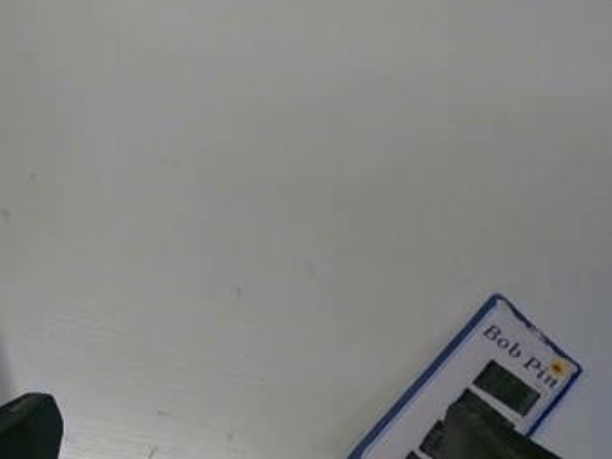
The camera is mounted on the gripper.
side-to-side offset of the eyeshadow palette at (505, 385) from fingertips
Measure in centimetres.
Right: 15.7 cm.

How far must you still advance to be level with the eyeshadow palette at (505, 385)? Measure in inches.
7.5 in.

